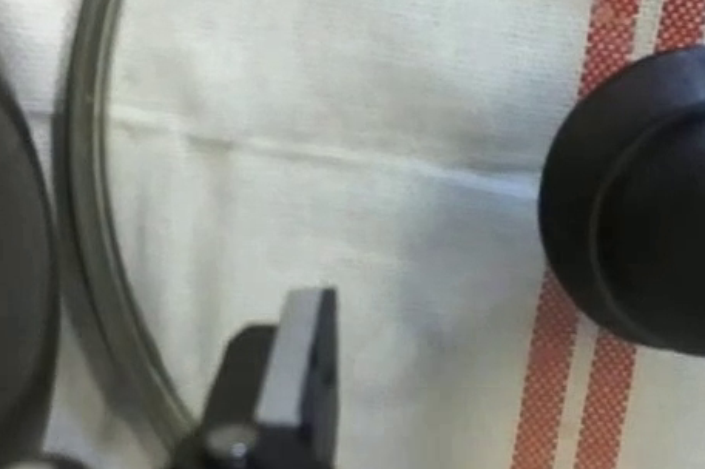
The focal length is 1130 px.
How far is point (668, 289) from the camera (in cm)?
19.4
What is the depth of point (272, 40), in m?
0.237
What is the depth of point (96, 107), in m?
0.239
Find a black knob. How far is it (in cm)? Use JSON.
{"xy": [698, 215], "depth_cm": 19.0}
